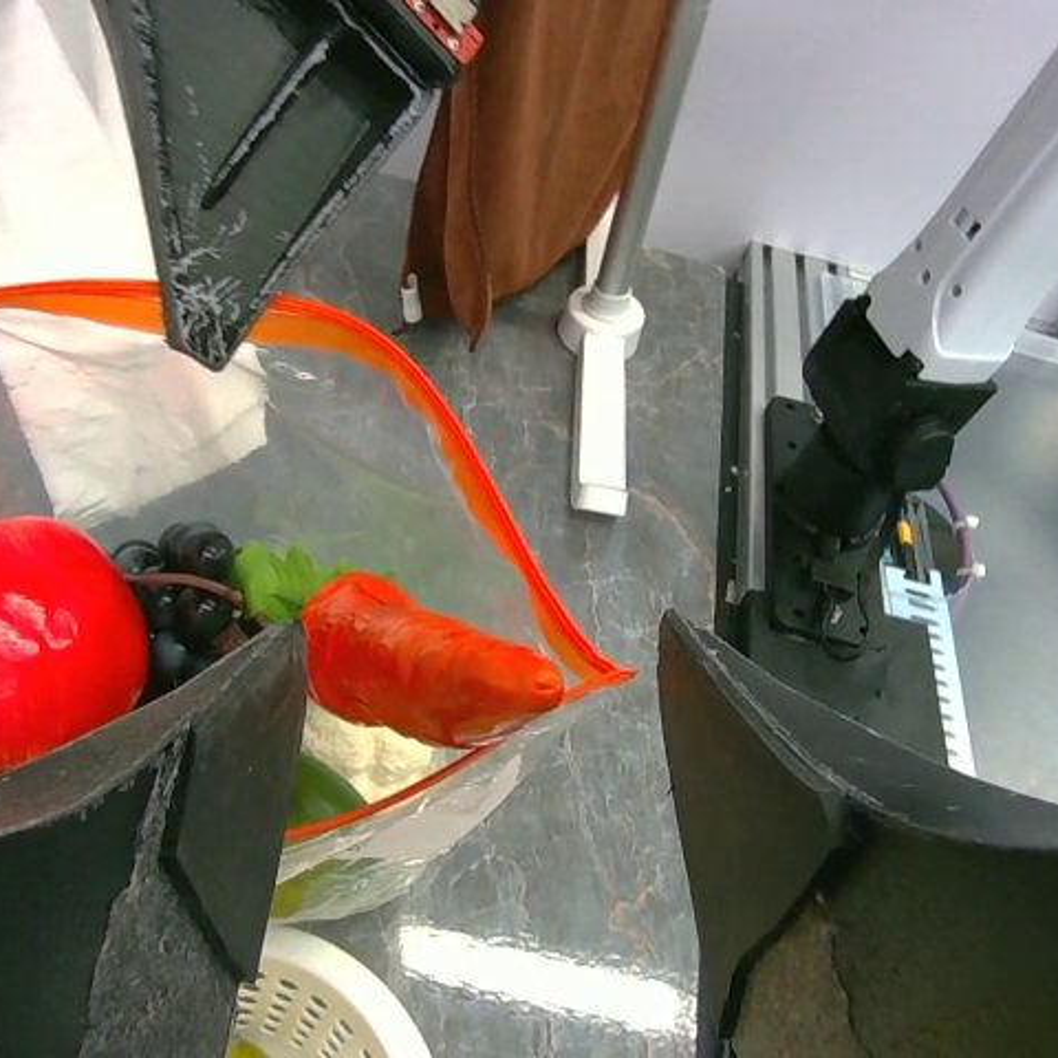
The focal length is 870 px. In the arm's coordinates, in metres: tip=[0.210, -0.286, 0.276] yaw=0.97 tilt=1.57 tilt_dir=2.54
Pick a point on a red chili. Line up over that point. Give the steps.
Red chili: at (397, 666)
Going straight down, the gripper lands at: (480, 642)
Error right in the picture ≈ -0.013 m
Error up in the picture ≈ 0.009 m (measured in the arm's xy plane; from this camera angle, the point appears below the landing spot)
Picture right, in the arm's axes = (cos(yaw), sin(yaw)) = (cos(0.97), sin(0.97)) = (0.565, 0.825)
Picture up, in the arm's axes = (-sin(yaw), cos(yaw)) = (-0.825, 0.565)
Move = error right * picture right + error up * picture up = -0.013 * (0.565, 0.825) + 0.009 * (-0.825, 0.565) = (-0.015, -0.006) m
New position = tip + move = (0.210, -0.286) + (-0.015, -0.006) = (0.195, -0.292) m
Distance to move = sqrt((-0.015)^2 + (-0.006)^2) = 0.016 m
Lined up already (within 0.02 m)? 0.016 < 0.02, so yes
